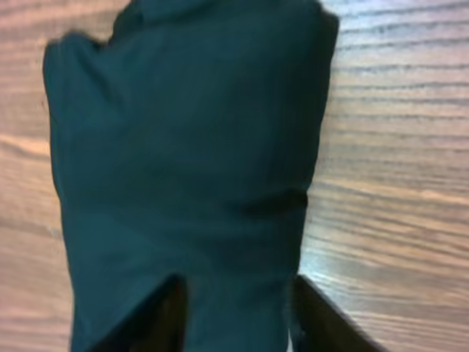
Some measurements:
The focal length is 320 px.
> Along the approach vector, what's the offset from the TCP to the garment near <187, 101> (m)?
0.101 m more.
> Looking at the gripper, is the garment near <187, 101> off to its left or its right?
Left.
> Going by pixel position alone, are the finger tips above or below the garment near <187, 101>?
In the image, the finger tips are below the garment near <187, 101>.
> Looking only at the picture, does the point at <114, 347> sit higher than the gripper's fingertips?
No.
